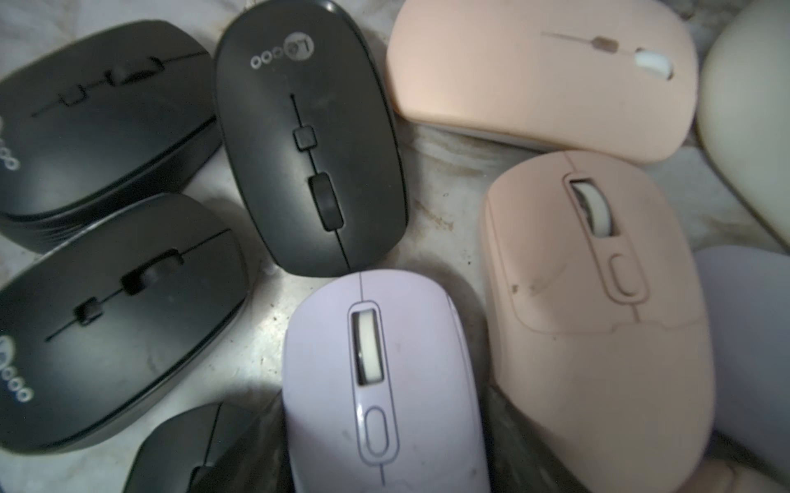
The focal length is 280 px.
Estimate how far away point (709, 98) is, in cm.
10.4
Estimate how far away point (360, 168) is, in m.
0.090
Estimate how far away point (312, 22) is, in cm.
8.8
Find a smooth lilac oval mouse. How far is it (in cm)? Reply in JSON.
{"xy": [379, 397], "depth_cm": 7.4}
